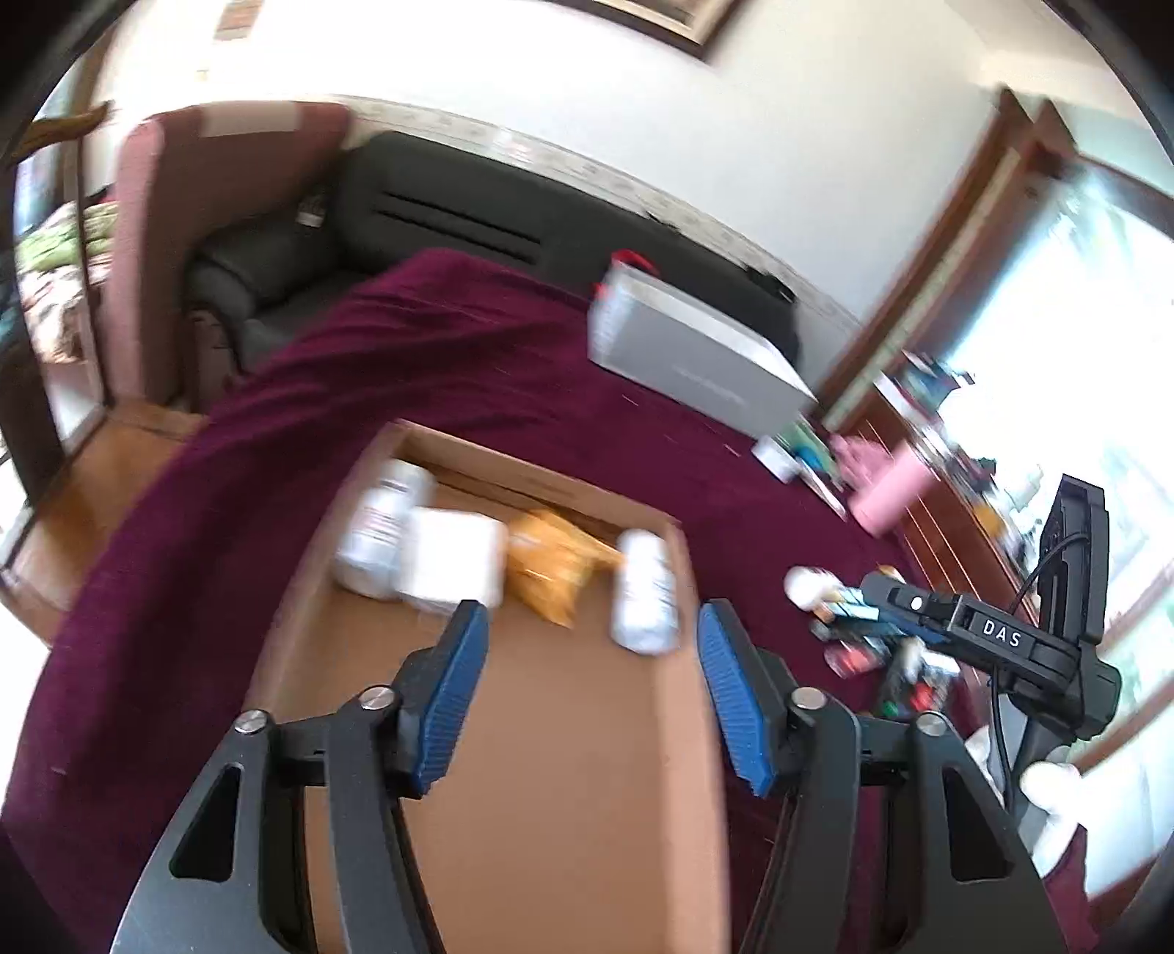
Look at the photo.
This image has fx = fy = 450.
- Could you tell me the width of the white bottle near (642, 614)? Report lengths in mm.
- About 35 mm.
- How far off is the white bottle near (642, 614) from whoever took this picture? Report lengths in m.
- About 0.248 m.
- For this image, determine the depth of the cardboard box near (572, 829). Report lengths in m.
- About 0.167 m.
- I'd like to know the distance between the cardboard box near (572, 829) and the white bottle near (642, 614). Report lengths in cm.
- About 12.5 cm.
